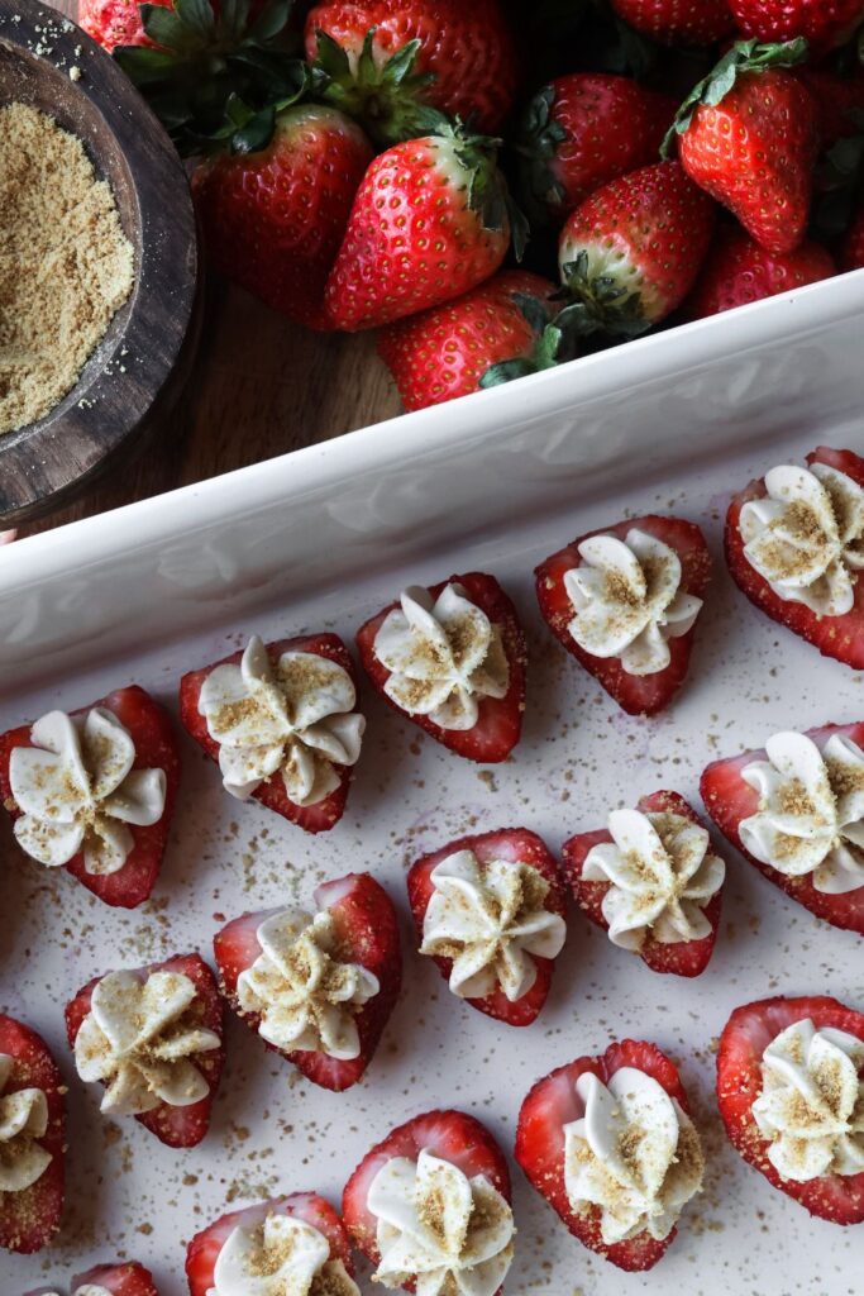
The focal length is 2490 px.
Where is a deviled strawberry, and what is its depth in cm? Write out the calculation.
Location: (614, 1151)
Edge pixels: (593, 1058), (638, 1267)
Apparent size = √((638 − 593)² + (1267 − 1058)²) = 214 px
Physical size ≈ 4.2 cm
Depth = focal length × physical size / apparent size = 2490 × 4.2 / 214 = 48.9 cm
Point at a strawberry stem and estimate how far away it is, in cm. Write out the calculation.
Location: (730, 76)
Edge pixels: (660, 147), (802, 37)
Apparent size = √((802 − 660)² + (147 − 37)²) = 180 px
Physical size ≈ 3.2 cm
Depth = focal length × physical size / apparent size = 2490 × 3.2 / 180 = 44.3 cm
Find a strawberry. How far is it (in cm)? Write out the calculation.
Location: (552, 1143)
Edge pixels: (591, 1058), (604, 1257)
Apparent size = √((604 − 591)² + (1257 − 1058)²) = 199 px
Physical size ≈ 3.9 cm
Depth = focal length × physical size / apparent size = 2490 × 3.9 / 199 = 48.8 cm
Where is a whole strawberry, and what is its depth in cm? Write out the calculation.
Location: (285, 208)
Edge pixels: (257, 295), (319, 106)
Apparent size = √((319 − 257)² + (295 − 106)²) = 199 px
Physical size ≈ 3.8 cm
Depth = focal length × physical size / apparent size = 2490 × 3.8 / 199 = 47.5 cm
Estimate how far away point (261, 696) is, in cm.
49.1
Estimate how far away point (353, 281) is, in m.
0.47
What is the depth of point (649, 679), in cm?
49.0
